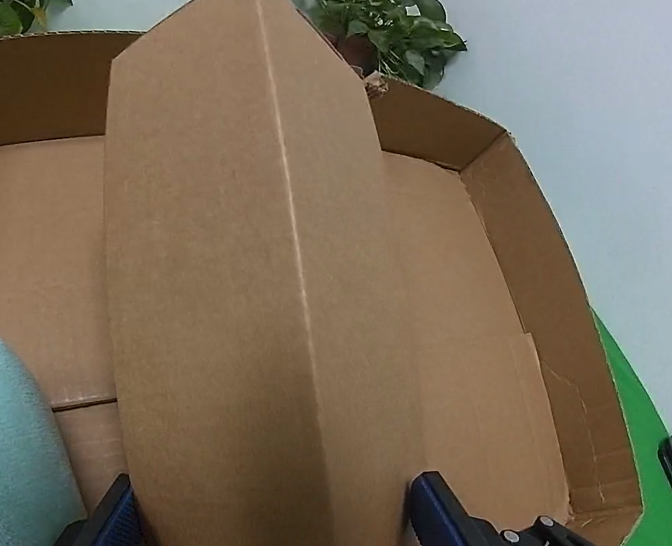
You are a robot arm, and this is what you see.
1. Which of the two, point <456, 204> or point <259, 168>, is further from the camera?
Point <456, 204>.
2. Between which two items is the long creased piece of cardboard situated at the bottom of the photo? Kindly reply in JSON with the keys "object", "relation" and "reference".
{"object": "long creased piece of cardboard", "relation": "between", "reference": "two dark gripper fingers"}
3. What's the range from the camera to the large open cardboard carton seen at <546, 273>? Roughly is fine.
32 cm.
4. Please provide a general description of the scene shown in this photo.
The view looks down into an open cardboard container, with a long piece of brown cardboard bearing a lengthwise crease in front of the camera. Two dark gripper fingers are visible at the bottom edge, and a rounded teal object appears at the lower left. Green leafy plants, a pale wall and a bright green area can be seen beyond the container.
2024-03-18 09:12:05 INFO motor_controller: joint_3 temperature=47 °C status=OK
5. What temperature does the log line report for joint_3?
The log line reports a temperature of 47 °C for joint_3.
6. how far is it the large open cardboard carton seen at <546, 273> to the point seen at <251, 314>
Roughly is fine.
30 cm.
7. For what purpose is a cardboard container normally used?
It is normally used for storing or transporting goods.
8. Camera-to-point seen at <251, 314> range? Roughly is fine.
9 cm.
